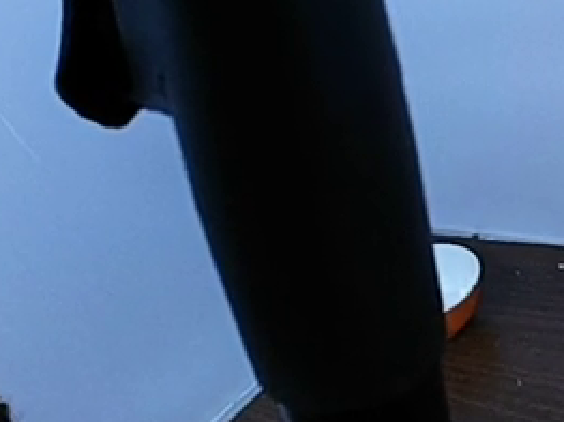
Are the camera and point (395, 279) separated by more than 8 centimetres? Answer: no
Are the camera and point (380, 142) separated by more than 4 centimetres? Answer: yes
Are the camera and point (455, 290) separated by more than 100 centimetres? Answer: no
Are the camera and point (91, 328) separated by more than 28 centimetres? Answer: yes
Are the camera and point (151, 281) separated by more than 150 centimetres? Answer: no
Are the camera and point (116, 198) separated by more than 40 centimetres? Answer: yes
